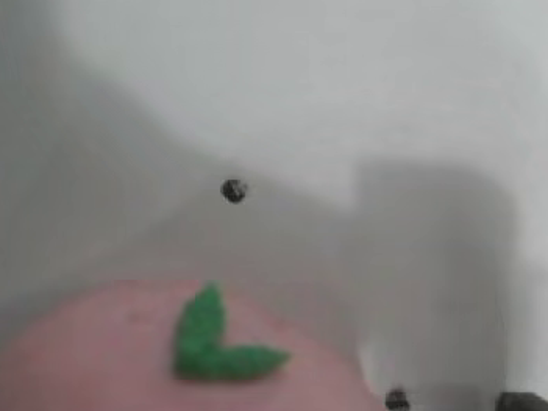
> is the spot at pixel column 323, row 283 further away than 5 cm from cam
yes
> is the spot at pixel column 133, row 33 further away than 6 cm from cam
yes
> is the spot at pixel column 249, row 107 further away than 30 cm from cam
no
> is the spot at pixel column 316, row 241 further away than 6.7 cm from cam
yes
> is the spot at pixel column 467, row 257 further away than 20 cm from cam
no
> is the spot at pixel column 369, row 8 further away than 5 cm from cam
yes
